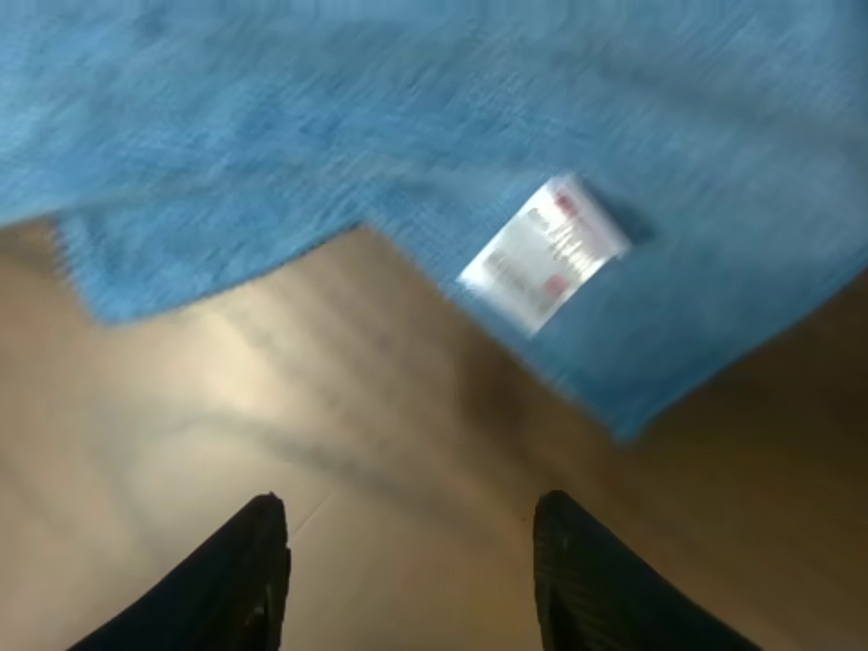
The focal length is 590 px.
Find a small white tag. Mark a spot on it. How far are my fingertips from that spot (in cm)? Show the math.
Where the fingertips would meet: at (402, 538), depth ≈ 9.5 cm
Small white tag: at (559, 237), depth ≈ 12.4 cm
Ahead = object depth - fingertip depth = 12.4 - 9.5 = 2.9 cm
Right of the fingertips ≈ 3.3 cm
Down from the fingertips ≈ -5.3 cm
Straight-line distance = √(ahead² + right² + down²) = √(2.9² + 3.3² + (-5.3)²) = 6.9 cm
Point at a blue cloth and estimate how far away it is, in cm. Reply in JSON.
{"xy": [217, 129], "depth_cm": 13.5}
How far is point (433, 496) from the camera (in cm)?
14.0
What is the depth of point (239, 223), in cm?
13.7
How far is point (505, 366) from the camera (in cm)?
13.2
